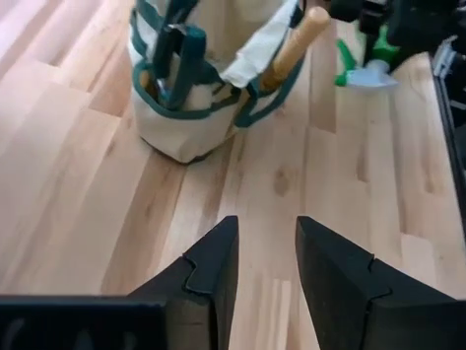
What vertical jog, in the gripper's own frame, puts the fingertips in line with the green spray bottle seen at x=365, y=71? 4.7 cm up.
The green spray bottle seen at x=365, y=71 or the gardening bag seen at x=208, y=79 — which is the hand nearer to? The gardening bag.
